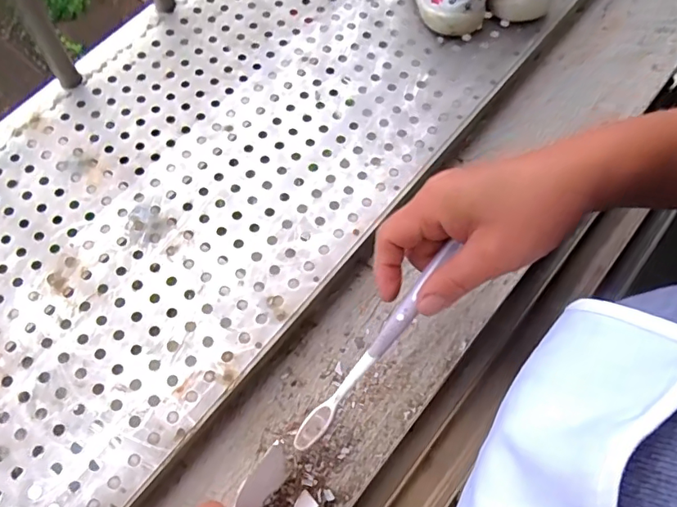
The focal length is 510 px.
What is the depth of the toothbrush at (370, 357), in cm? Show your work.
Edges: (457, 242), (296, 450)
Real size parallel to the image plane ≈ 16.1 cm
Size in pixels = √((457 − 296)² + (450 − 242)²) = 263 px
Distance = focal length × real size ÷ size in pixels = 510 × 16.1 ÷ 263 = 31.2 cm
